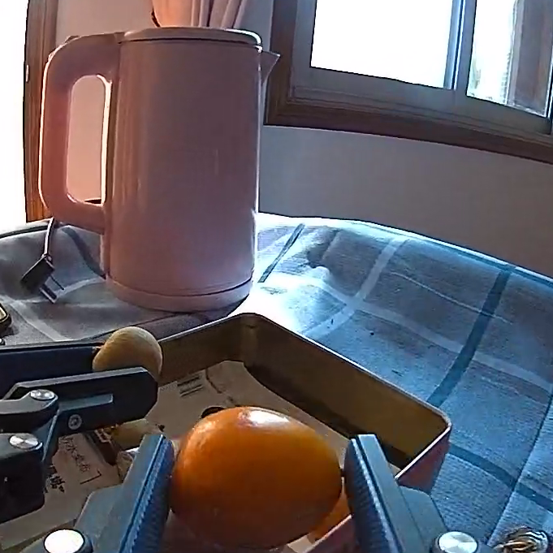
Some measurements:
Suppose the right arm holds the pink kettle and the left arm holds the orange located at [257, 478], each across its width. Which arm has its fingers closer together, right arm or left arm?
Left arm.
Switching sharp focus from the orange located at [257, 478] to the pink kettle, should the focus distance move farther or nearer?
Farther.
Suppose the right arm holds the pink kettle and the left arm holds the orange located at [257, 478], each across its width. Which arm has its fingers farther apart, right arm or left arm?
Right arm.
Suppose a laser rangefinder on the camera measures both. Which reflection returns sooner, the pink kettle or the orange located at [257, 478]?
The orange.
